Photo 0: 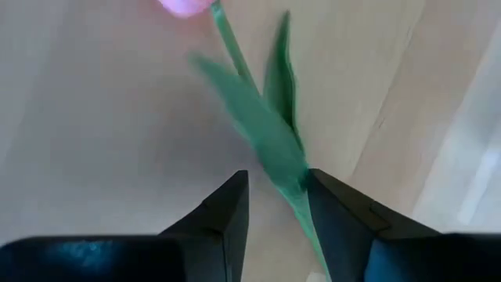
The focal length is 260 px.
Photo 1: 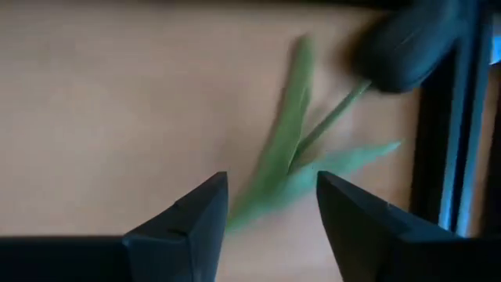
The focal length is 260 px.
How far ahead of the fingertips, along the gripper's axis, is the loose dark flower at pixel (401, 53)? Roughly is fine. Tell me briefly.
Estimated 30 mm.
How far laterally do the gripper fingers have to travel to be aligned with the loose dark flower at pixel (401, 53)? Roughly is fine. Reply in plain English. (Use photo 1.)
Roughly 61 mm right for the loose dark flower at pixel (401, 53).
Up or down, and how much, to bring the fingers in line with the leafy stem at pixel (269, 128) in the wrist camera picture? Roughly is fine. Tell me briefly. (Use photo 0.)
Around 20 mm up, I think.
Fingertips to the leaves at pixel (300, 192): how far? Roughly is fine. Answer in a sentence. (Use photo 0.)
It's 17 mm.
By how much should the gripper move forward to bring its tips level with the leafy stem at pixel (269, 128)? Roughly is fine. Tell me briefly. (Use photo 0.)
Close to 13 mm.
